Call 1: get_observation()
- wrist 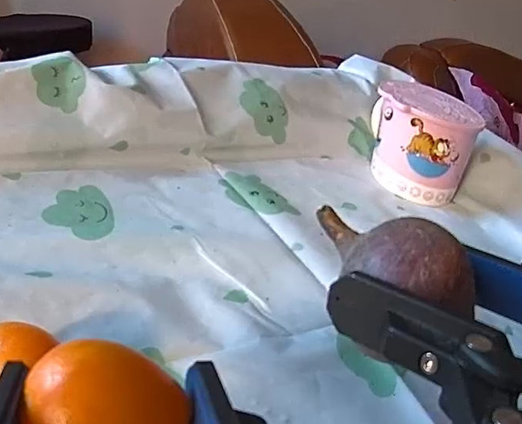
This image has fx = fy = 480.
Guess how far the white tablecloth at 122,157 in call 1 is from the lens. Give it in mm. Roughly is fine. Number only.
339

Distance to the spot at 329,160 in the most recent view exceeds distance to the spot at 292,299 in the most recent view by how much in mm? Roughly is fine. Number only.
185

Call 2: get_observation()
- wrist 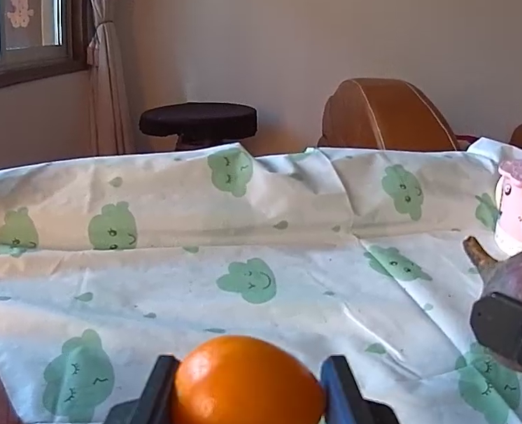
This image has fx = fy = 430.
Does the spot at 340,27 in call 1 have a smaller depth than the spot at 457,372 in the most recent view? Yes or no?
No

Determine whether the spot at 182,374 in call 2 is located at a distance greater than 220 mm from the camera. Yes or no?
No

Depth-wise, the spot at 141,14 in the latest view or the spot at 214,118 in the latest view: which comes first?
spot at 214,118 in the latest view

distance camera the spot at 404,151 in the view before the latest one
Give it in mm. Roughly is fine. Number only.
393

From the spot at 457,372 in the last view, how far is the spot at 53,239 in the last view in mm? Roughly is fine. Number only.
332

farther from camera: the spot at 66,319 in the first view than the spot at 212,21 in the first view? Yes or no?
No

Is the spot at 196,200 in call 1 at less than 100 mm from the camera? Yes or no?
No

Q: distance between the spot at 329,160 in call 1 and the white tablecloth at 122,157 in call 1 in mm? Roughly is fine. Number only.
189

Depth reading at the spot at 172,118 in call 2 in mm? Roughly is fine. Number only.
1998

